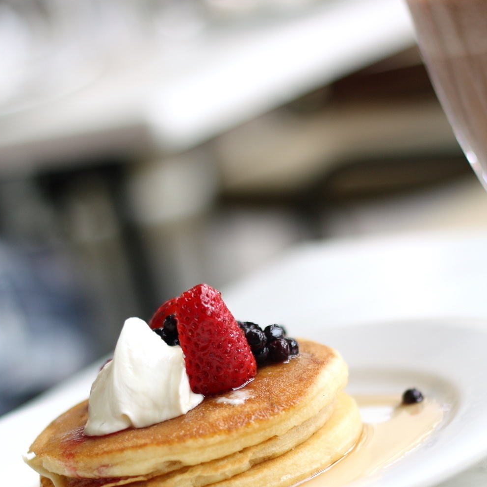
### depth from camera for the whipped cream seen at (x=139, y=383)
A rough figure will do.
39cm

### Report the depth value at the red strawberry seen at (x=212, y=342). A rough figure will do.
39cm

### From the camera, how far is the spot at pixel (x=258, y=341)? A rough figure will do.
41cm

### Depth to the pancake stack seen at (x=204, y=448), please. A rough figure will do.
37cm

### How far is the red strawberry seen at (x=212, y=342) located from the pancake stack seen at (x=204, y=448)? A rough figure will do.
4cm

